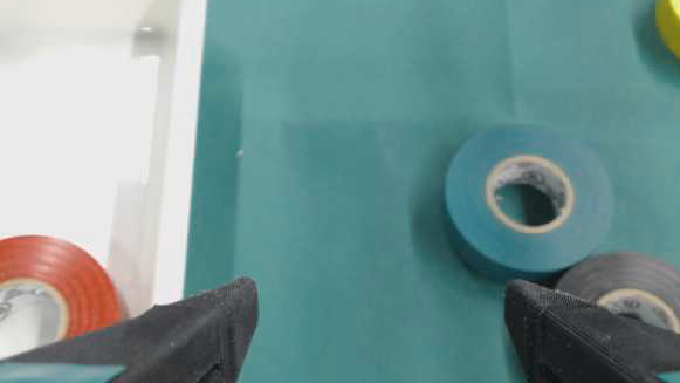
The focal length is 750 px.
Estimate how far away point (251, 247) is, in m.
0.317
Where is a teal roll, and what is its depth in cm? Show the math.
Position in the image: (503, 247)
Opposite edges: (446, 202), (612, 202)
Span in pixels = 612 - 446 = 166 px
Physical span ≈ 6.9 cm
Distance = focal length × physical span / span in pixels = 750 × 6.9 / 166 = 31.2 cm
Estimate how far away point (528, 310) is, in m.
0.149
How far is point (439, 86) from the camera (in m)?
0.354
